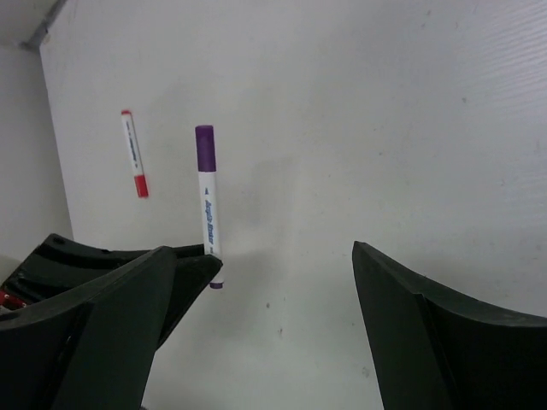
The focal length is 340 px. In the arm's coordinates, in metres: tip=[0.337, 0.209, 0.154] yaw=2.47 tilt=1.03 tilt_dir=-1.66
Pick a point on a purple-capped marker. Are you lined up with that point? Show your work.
Purple-capped marker: at (203, 131)
Going straight down, the gripper lands at: (386, 222)
Error right in the picture ≈ -0.077 m
Error up in the picture ≈ 0.061 m
Picture right, in the arm's axes = (cos(yaw), sin(yaw)) = (cos(2.47), sin(2.47)) = (-0.783, 0.622)
Picture up, in the arm's axes = (-sin(yaw), cos(yaw)) = (-0.622, -0.783)
Move = error right × picture right + error up × picture up = -0.077 × (-0.783, 0.622) + 0.061 × (-0.622, -0.783) = (0.022, -0.096) m
Goal = tip + move = (0.337, 0.209) + (0.022, -0.096) = (0.359, 0.113) m
Length of the move = √(0.022² + (-0.096)²) = 0.098 m
Lined up (within 0.02 m)? 0.098 ≥ 0.02, so no
